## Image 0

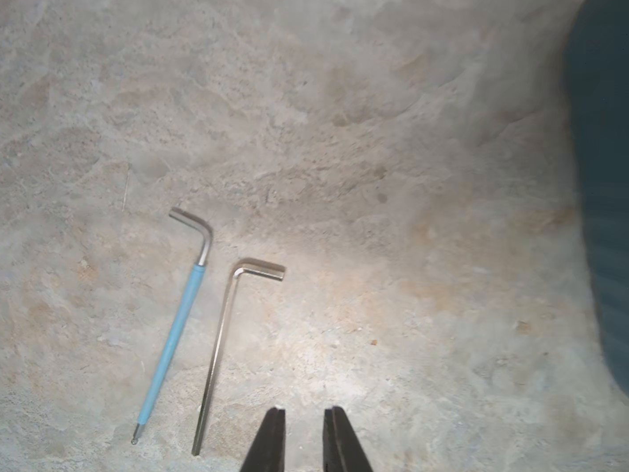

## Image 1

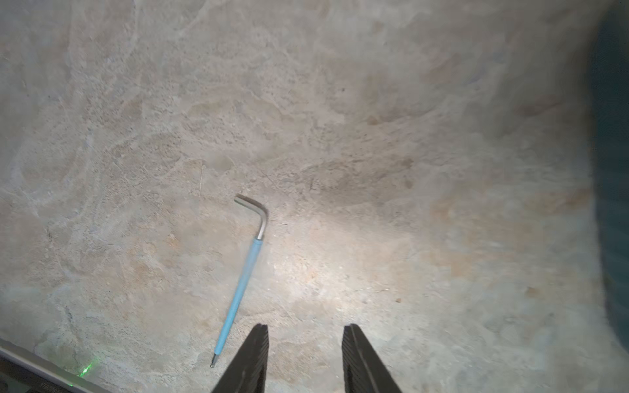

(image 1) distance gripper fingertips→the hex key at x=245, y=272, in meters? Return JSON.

{"estimate_m": 0.094}

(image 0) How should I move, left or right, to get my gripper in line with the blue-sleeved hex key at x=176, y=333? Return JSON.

{"estimate": "left"}

